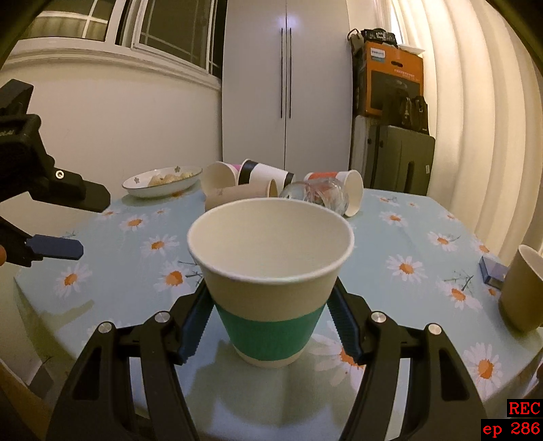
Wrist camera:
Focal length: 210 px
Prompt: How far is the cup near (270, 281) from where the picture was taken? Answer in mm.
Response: about 64mm

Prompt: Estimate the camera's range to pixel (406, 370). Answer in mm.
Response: about 96mm

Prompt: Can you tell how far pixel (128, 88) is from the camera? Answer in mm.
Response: about 565mm

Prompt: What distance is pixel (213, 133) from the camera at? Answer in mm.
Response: about 1448mm

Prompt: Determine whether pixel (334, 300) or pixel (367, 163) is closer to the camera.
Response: pixel (334, 300)

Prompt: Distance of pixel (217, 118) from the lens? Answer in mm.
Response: about 1467mm

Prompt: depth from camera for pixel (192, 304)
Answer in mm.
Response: about 85mm

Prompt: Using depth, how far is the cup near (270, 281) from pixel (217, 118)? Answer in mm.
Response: about 1697mm

